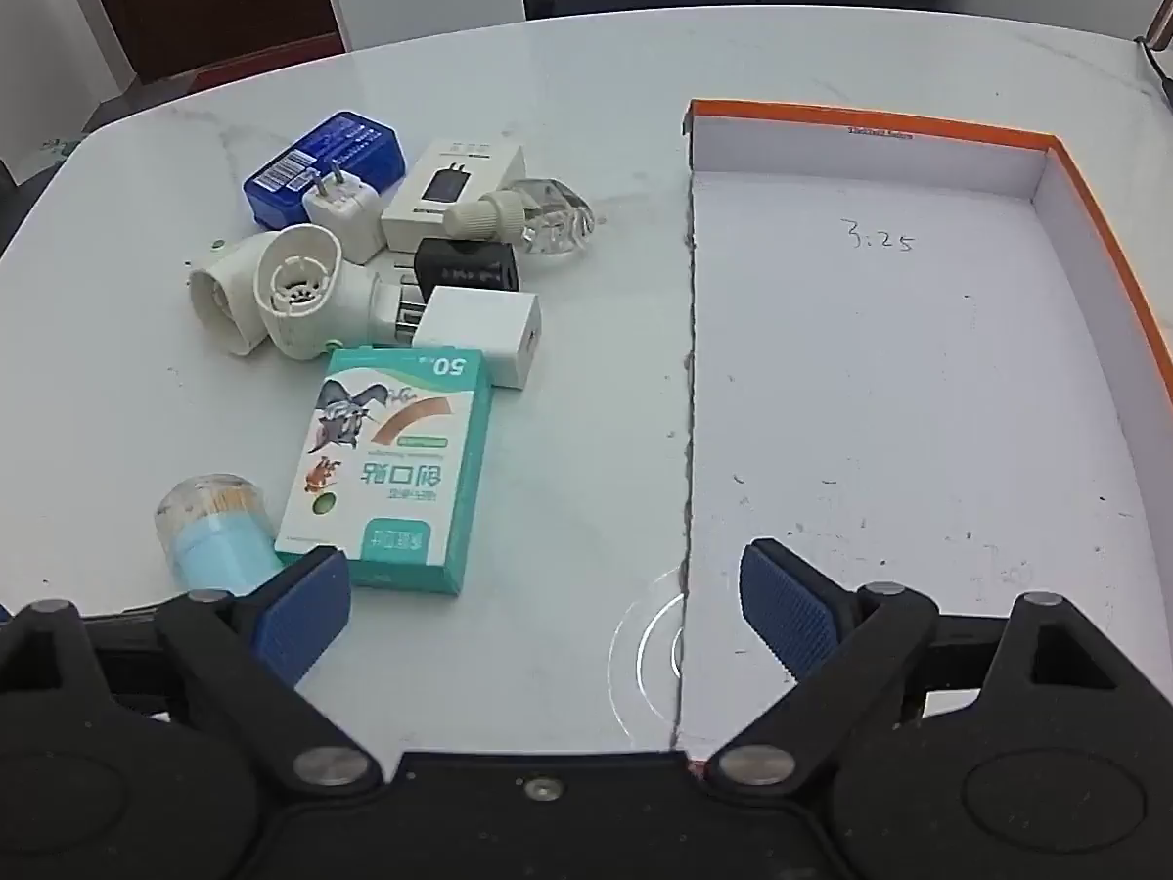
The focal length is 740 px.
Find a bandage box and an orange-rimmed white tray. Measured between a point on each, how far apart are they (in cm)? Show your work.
Bandage box: pixel (394, 437), depth ≈ 28.3 cm
Orange-rimmed white tray: pixel (938, 393), depth ≈ 29.2 cm
Difference across the image ≈ 23.3 cm
Depth difference = 29.2 − 28.3 = 0.9 cm
Straight-line distance = √(difference across the image² + depth difference²) = √(23.3² + 0.9²) = 23.3 cm
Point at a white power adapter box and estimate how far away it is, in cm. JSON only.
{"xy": [454, 171], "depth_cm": 39.0}
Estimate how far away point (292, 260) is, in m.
0.333
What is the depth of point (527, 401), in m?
0.320
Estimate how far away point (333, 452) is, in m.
0.280
